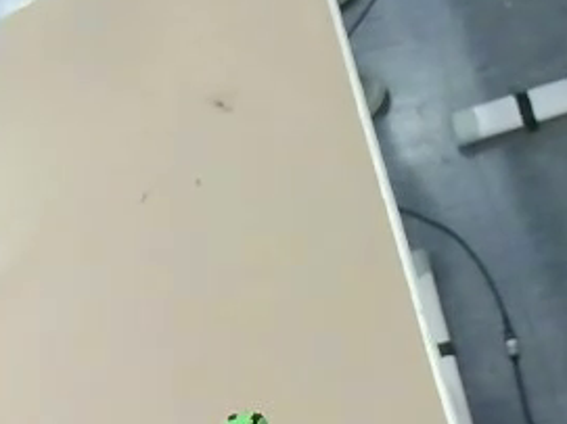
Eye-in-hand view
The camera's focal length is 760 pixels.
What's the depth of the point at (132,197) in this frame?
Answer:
Around 0.414 m.
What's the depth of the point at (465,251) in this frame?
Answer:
Around 1.259 m.
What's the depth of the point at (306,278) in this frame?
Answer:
Around 0.370 m.
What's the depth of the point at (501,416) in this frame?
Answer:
Around 1.162 m.
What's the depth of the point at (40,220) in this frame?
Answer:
Around 0.430 m.
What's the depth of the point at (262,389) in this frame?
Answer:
Around 0.361 m.
